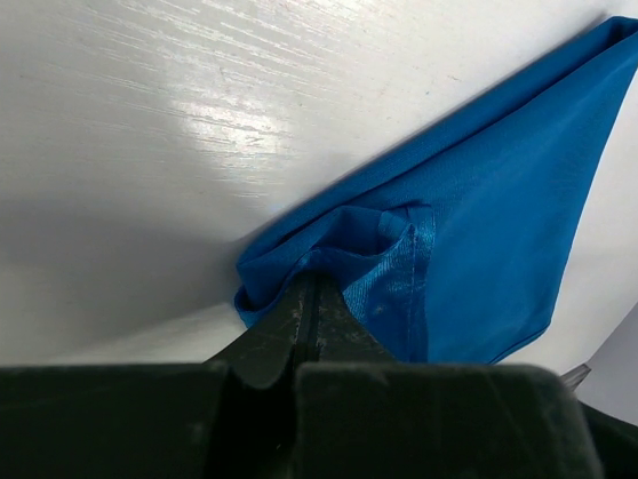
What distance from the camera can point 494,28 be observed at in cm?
13.6

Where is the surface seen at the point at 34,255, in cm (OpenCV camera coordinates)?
(-6.1, 0.3, 9.8)

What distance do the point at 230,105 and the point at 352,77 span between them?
0.035m

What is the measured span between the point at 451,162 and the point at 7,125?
12.6 centimetres

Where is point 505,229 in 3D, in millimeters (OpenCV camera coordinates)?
(91, -5, 215)

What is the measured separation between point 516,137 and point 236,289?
116 millimetres

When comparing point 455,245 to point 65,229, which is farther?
point 455,245

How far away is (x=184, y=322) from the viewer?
13.6cm

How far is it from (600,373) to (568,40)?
738 millimetres

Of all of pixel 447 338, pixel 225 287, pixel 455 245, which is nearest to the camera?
pixel 225 287

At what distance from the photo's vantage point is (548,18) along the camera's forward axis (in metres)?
0.148

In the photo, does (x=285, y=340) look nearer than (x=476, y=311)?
Yes

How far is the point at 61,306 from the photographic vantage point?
0.358ft

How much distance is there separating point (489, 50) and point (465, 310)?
146 mm

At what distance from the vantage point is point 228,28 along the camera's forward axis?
0.092m

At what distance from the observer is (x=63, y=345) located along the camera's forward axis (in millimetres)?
116

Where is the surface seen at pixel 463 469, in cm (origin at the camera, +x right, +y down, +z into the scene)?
(0.9, 1.5, 2.9)

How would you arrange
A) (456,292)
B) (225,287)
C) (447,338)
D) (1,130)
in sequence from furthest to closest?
(447,338)
(456,292)
(225,287)
(1,130)

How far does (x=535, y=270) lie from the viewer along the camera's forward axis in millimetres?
274

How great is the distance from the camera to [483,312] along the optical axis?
263 millimetres

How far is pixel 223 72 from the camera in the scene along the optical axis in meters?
0.097

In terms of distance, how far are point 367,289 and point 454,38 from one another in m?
0.087

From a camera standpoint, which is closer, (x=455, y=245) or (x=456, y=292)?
(x=455, y=245)
